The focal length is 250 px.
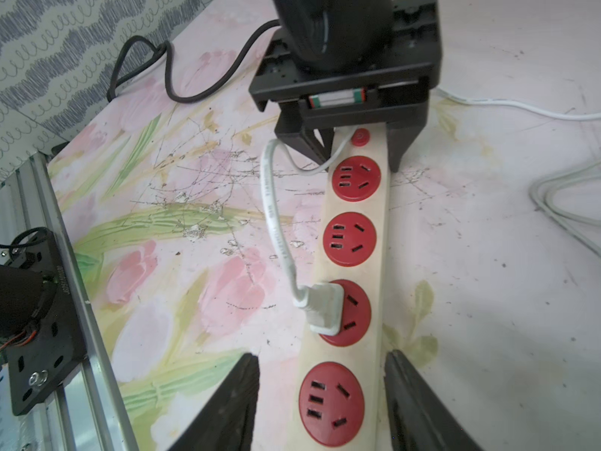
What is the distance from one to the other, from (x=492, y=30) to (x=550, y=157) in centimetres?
14.1

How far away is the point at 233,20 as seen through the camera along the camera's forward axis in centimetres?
41.6

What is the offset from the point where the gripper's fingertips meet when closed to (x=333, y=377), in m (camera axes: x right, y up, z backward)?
(0.011, -0.030, -0.046)

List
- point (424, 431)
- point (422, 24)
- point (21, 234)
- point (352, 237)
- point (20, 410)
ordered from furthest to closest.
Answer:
point (21, 234) → point (20, 410) → point (352, 237) → point (422, 24) → point (424, 431)

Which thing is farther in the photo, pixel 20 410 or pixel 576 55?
pixel 20 410

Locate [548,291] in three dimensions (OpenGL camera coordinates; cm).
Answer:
(15.2, -3.7, -14.4)

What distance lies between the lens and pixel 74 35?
1.405 feet

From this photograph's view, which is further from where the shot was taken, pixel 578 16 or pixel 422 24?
pixel 578 16

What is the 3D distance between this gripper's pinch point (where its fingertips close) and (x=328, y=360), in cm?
5.7

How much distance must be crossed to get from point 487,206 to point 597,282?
0.070 m

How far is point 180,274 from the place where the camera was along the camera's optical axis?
0.259m

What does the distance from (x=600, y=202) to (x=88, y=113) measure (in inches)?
27.54

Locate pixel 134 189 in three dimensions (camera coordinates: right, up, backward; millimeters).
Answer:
(-212, 44, -341)

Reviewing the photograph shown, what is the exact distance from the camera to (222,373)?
20.5cm

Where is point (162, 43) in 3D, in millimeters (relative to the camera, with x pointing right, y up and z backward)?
(-262, 325, -498)

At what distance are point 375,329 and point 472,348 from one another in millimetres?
63

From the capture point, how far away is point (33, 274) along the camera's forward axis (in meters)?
0.298

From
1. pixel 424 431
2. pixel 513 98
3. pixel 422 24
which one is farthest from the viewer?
pixel 513 98

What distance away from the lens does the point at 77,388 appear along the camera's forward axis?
25.3cm

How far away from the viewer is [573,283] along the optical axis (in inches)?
5.52

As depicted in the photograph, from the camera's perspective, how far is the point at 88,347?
26.5 cm

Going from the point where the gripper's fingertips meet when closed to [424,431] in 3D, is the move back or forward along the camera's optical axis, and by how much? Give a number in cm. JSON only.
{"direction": "back", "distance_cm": 3.5}

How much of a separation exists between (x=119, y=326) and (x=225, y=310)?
0.121 m

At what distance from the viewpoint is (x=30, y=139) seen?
1.524 feet

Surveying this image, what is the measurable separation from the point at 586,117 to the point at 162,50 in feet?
1.826

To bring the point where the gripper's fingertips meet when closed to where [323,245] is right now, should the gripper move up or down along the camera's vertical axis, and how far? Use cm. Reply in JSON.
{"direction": "up", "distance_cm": 3.6}

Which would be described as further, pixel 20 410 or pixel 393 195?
pixel 20 410
